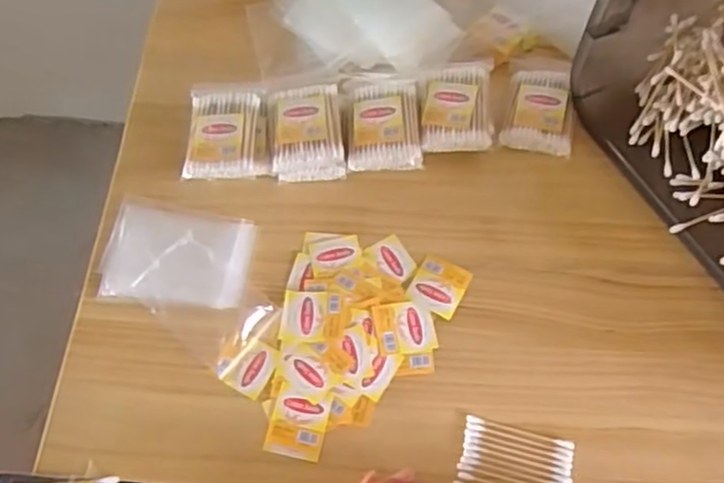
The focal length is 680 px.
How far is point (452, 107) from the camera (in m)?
0.538
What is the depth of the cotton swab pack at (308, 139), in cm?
54.5
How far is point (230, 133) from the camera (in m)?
0.535
